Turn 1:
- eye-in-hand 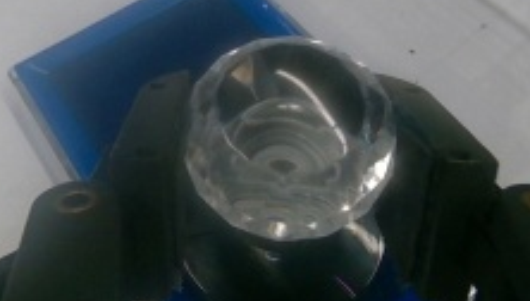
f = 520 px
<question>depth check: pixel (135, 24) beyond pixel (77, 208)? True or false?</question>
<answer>true</answer>
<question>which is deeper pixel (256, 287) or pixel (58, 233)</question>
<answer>pixel (256, 287)</answer>
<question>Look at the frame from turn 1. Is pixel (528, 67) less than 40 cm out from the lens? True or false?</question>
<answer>true</answer>
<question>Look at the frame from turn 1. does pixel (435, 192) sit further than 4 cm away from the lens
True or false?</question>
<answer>true</answer>
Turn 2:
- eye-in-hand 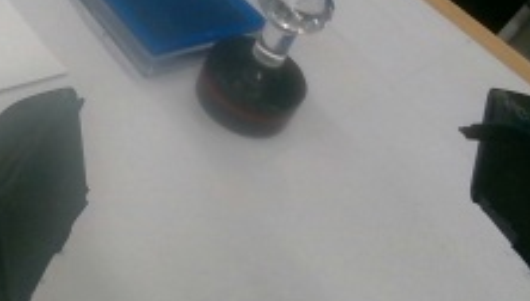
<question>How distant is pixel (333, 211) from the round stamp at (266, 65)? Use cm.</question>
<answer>8 cm</answer>
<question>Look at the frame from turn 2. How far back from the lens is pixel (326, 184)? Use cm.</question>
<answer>26 cm</answer>
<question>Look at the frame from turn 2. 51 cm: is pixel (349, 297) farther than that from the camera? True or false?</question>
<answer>false</answer>
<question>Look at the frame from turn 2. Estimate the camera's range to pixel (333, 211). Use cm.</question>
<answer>25 cm</answer>
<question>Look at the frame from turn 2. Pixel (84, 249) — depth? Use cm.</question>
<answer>18 cm</answer>
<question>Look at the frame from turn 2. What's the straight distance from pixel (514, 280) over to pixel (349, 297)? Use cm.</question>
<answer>10 cm</answer>
